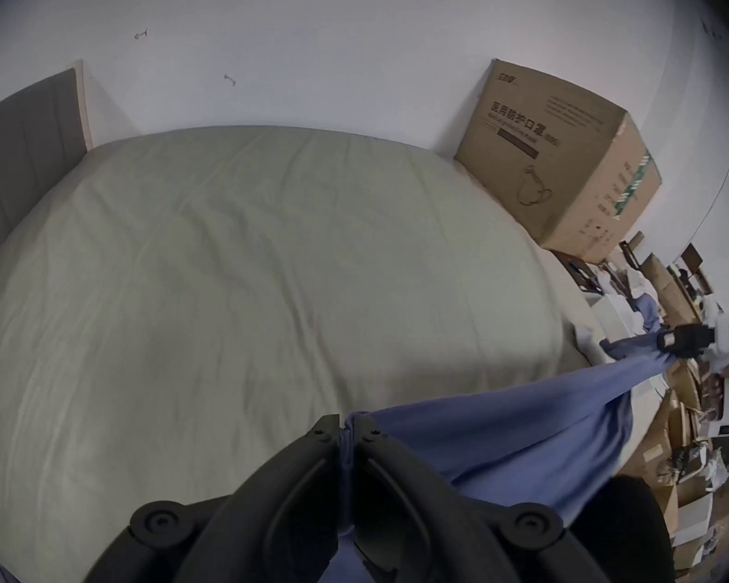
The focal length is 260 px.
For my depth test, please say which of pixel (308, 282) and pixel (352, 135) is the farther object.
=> Pixel (352, 135) sits farther back.
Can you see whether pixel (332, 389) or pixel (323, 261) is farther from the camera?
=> It would be pixel (323, 261).
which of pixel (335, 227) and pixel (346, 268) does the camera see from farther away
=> Pixel (335, 227) is further away.
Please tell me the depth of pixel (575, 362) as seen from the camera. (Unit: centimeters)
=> Roughly 37.8 cm from the viewpoint.
